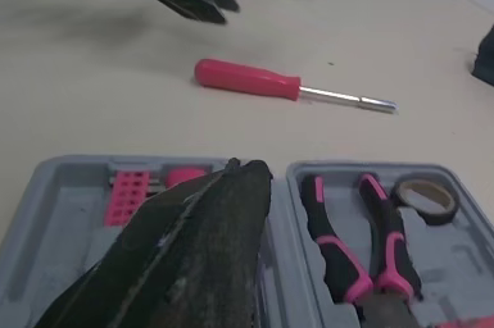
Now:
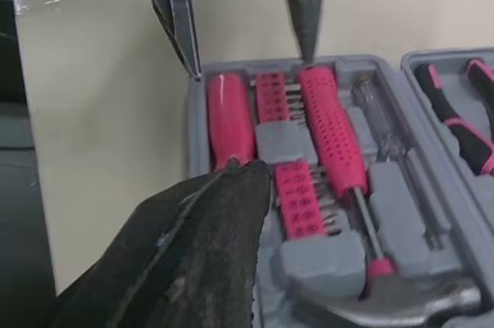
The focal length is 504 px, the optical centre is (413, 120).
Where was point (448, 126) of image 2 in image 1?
[319, 244]
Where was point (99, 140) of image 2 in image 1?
out of view
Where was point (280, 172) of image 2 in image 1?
hidden
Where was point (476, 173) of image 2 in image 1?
[336, 301]
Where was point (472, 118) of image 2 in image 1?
[351, 237]
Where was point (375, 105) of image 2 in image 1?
hidden
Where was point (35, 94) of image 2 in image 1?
out of view
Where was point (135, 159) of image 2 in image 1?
out of view
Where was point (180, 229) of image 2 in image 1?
on the gripper
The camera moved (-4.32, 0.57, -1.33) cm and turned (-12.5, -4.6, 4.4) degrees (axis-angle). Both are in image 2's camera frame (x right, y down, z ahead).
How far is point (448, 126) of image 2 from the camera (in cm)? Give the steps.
Match in image 1: (319, 244)
Lens distortion: small
With the camera's turn undone = (319, 244) rotated by (12.5, 4.6, -4.4) degrees = (368, 136)
Shift in x = 368 - 448 = -80 px
Pixels from centre = 368 - 413 = -45 px
Depth = (focal length · move right - pixels from centre · move ahead) / shift = (504 · (-4.32) - (-45) · (-1.33)) / (-80) = (-2177.28 - 59.85) / (-80) = -2237.13 / (-80) = 28.0 cm
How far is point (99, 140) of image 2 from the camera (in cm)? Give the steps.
Match in image 1: out of view, so can't triangulate
Depth ≈ 24.9 cm
